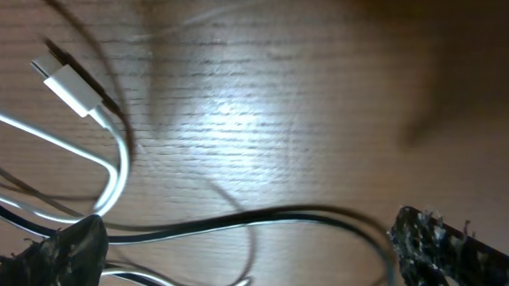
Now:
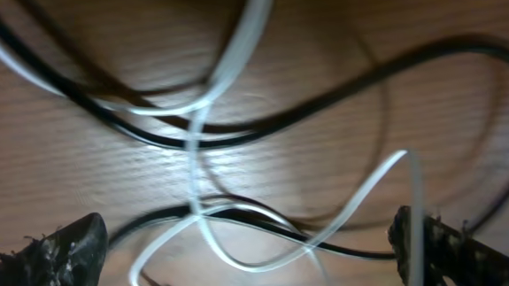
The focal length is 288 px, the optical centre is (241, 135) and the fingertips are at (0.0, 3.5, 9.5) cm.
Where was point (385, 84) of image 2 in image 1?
[252, 225]
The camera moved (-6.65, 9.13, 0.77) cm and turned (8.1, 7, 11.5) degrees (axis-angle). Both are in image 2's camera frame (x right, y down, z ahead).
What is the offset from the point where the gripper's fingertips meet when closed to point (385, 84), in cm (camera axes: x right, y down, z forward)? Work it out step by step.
Same point in image 1: (252, 225)
Lens distortion: small
Without the rotation = (252, 225) rotated by (-8.1, -7, -11.5) degrees = (240, 271)
Disparity in y = 271 − 84 = 187 px
Pixels from centre = 271 − 135 = 136 px
Depth = (focal length × move down − pixels from centre × move ahead) / disparity = (288 × 9.13 − 136 × 0.77) / 187 = (2629.44 − 104.72) / 187 = 2524.72 / 187 = 13.5 cm
Right of the camera = (x − centre x) × depth / focal length = (385 − 241) × 13.5 / 288 = 6.8 cm
Down from the camera = (y − centre y) × depth / focal length = (84 − 135) × 13.5 / 288 = -2.4 cm
From the fingertips = (right, down, depth) − fingertips = (6.8, -2.4, 13.5) − (0.0, 3.5, 9.5) = (6.8, -5.9, 4.0) cm
Between the fingers? no
